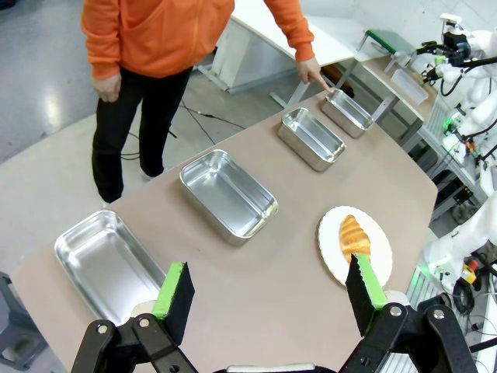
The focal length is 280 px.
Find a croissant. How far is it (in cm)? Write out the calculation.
Position in the image: (356, 237)
Endpoints: (339, 240), (367, 234)
Size in pixels = √((367 − 339)² + (240 − 234)²) = 29 px
True size ≈ 6.6 cm
Distance from the camera = focal length × true size / size in pixels = 280 × 6.6 / 29 = 63.7 cm
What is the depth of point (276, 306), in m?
0.497
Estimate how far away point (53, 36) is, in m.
1.271
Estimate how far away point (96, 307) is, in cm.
37.8
